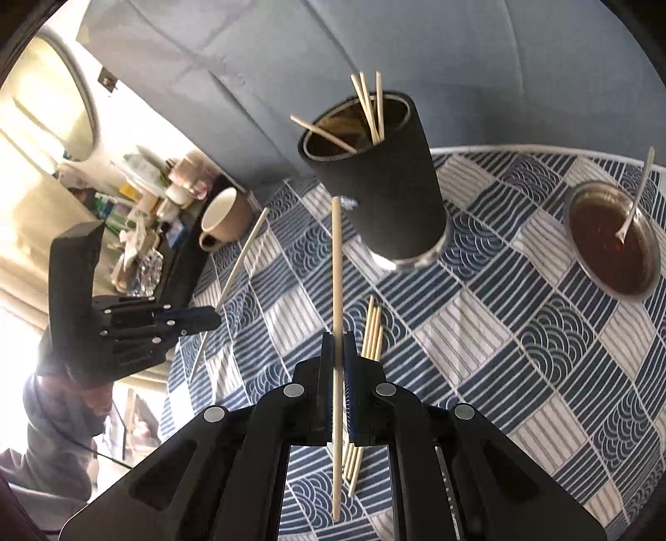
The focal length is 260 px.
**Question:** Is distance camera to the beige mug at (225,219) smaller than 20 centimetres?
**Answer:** No

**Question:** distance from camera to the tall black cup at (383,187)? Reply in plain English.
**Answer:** Measured from the camera, the tall black cup at (383,187) is 18.8 centimetres away.

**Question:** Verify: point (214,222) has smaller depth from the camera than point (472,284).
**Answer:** No

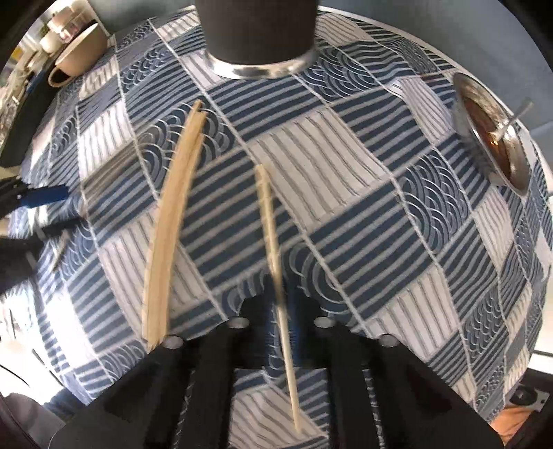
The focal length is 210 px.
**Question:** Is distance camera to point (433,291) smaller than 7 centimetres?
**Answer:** No

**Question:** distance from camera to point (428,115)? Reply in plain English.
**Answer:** Measured from the camera, point (428,115) is 14.7 centimetres away.

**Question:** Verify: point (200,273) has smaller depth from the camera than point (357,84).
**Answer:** Yes

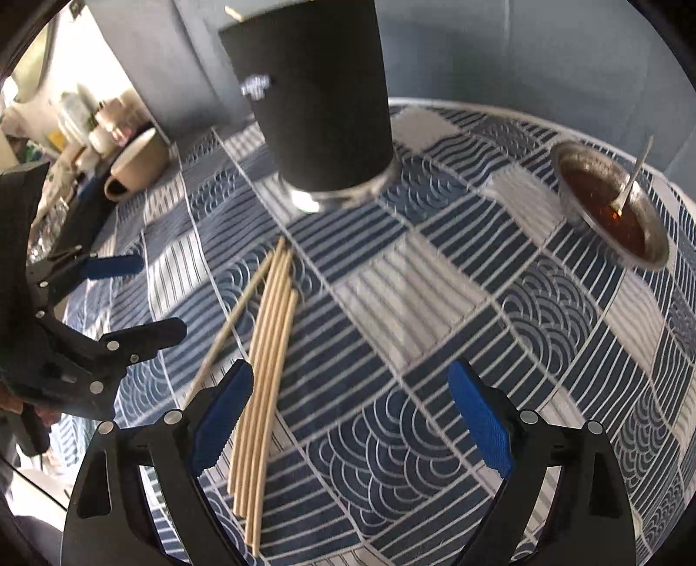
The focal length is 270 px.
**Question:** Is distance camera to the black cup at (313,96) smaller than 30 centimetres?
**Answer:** Yes

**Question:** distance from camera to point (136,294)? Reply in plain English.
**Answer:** Measured from the camera, point (136,294) is 21.7 centimetres away.

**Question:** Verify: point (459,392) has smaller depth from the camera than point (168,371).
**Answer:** Yes

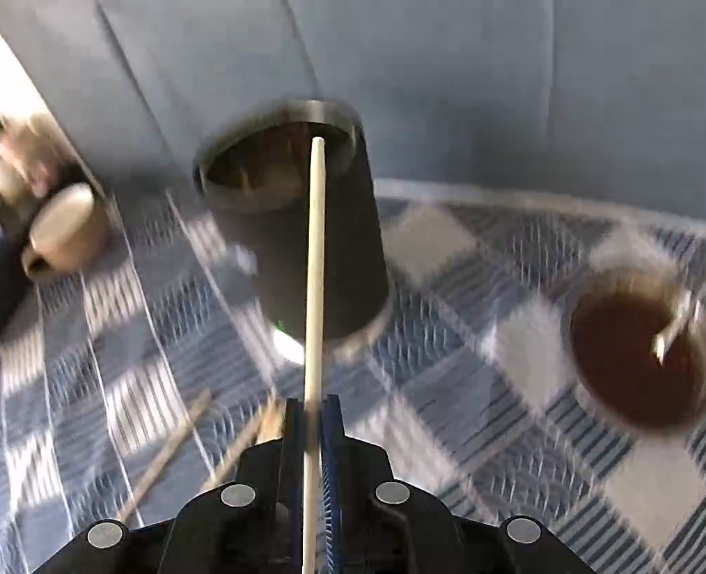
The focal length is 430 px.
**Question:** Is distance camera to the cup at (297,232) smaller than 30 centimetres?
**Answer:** Yes

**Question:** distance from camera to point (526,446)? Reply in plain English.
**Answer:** Measured from the camera, point (526,446) is 26.8 centimetres away.

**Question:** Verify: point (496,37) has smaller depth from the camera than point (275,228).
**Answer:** No

